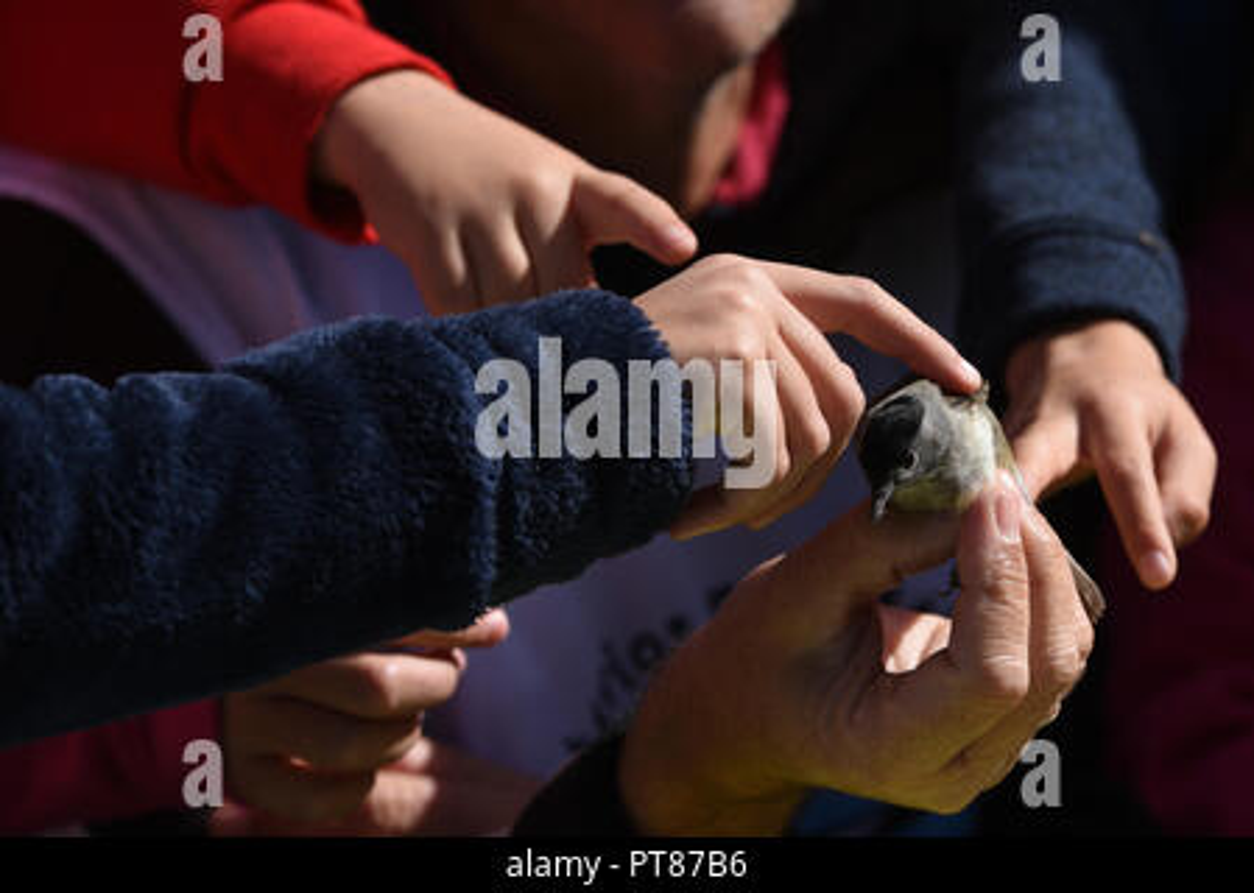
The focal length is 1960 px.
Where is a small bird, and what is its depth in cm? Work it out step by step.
Location: (942, 459)
Edge pixels: (872, 406), (1104, 601)
Apparent span = sqrt((1104 - 872)^2 + (601 - 406)^2) = 303 px
True span ≈ 7.2 cm
Distance = focal length * true span / apparent span = 1960 * 7.2 / 303 = 46.6 cm
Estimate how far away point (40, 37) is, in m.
0.533
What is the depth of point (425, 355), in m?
0.426
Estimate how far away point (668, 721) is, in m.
0.551
